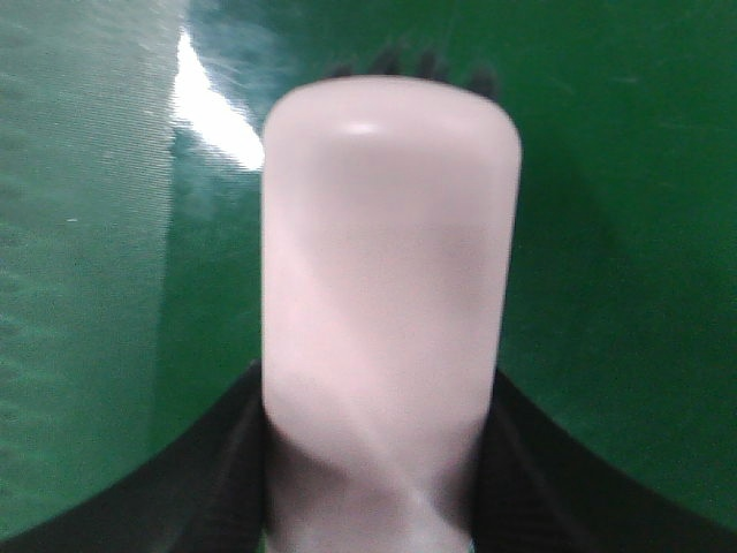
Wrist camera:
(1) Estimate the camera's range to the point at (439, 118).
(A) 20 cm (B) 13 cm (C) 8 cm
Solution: (C) 8 cm
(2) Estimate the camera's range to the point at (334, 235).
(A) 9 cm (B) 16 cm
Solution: (A) 9 cm
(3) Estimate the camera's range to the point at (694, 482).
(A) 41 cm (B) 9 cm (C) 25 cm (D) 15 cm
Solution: (C) 25 cm
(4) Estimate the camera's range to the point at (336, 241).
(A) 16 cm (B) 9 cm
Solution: (B) 9 cm
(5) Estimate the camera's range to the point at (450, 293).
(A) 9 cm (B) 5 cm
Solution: (A) 9 cm
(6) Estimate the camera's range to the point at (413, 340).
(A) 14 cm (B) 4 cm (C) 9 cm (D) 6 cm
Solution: (C) 9 cm
